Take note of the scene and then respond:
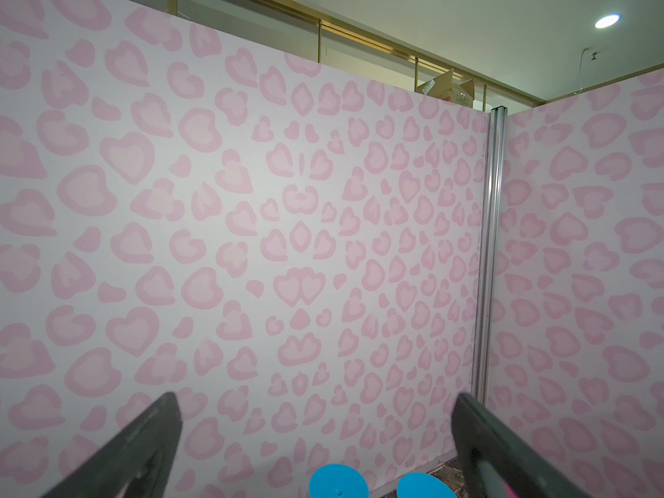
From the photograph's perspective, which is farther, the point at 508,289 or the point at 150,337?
the point at 508,289

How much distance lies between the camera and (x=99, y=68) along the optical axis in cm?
39.3

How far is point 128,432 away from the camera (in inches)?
2.80

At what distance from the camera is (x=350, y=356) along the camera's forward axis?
66.9 centimetres

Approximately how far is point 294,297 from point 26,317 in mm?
418

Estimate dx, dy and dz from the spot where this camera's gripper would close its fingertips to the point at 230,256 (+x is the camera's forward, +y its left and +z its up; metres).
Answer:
(0.421, 0.185, 0.038)

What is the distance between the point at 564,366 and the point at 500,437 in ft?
2.92

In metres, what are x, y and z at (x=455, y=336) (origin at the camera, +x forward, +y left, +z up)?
(0.857, -0.364, -0.243)

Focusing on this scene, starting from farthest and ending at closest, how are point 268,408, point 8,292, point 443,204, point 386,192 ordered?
point 443,204, point 386,192, point 268,408, point 8,292

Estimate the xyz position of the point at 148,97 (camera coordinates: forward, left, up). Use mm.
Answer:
(429, 297, 229)

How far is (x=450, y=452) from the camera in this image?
86.0 centimetres

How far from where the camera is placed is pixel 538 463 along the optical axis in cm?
6.7

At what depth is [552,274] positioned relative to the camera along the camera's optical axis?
30.00 inches

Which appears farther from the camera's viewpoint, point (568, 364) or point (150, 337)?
point (568, 364)

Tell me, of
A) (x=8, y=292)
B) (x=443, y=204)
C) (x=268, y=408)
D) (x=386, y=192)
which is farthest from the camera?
(x=443, y=204)

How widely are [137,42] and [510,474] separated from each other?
60.6cm

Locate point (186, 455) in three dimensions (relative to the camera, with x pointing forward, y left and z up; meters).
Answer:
(0.489, 0.266, -0.351)

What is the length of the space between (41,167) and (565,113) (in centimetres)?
107.6

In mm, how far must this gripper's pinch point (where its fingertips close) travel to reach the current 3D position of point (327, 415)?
631

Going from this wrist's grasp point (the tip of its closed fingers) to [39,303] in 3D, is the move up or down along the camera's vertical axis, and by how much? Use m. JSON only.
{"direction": "down", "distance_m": 0.023}

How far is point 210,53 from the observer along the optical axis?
0.47 meters

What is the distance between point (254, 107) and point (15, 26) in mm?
329

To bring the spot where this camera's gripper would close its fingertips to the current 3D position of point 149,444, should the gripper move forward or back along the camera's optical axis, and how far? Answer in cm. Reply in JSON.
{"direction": "back", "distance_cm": 2.0}

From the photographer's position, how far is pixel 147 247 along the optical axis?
44.2 centimetres

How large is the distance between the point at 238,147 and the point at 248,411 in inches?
18.95

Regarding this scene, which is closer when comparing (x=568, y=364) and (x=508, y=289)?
(x=568, y=364)

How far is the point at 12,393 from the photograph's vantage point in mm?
362
